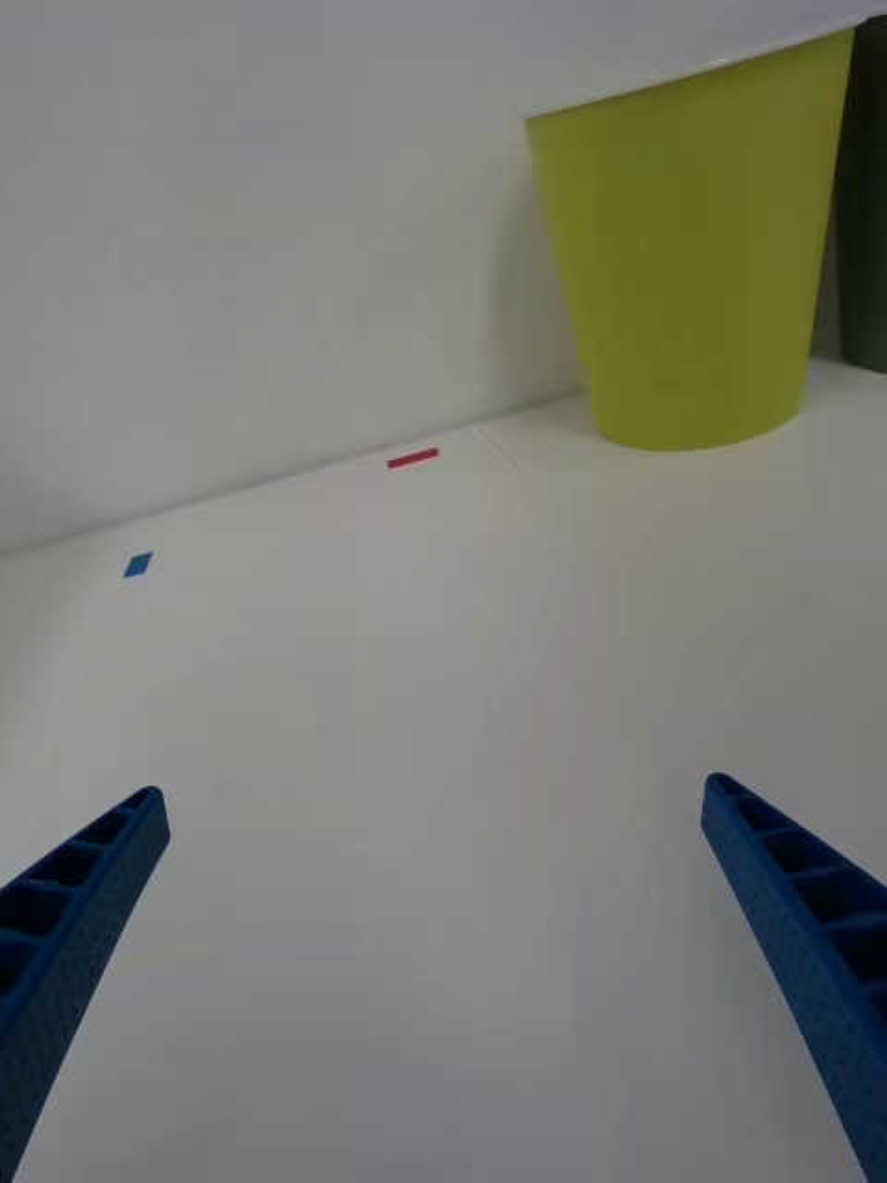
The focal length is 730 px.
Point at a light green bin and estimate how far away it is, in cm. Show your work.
Location: (692, 261)
Endpoints: (687, 77), (772, 428)
Apparent span = √((772 − 687)² + (428 − 77)²) = 361 px
True span ≈ 23.1 cm
Distance from the camera = focal length × true span / apparent span = 730 × 23.1 / 361 = 46.7 cm
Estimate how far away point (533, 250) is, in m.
0.600
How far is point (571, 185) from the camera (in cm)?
45.2
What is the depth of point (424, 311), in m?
0.614
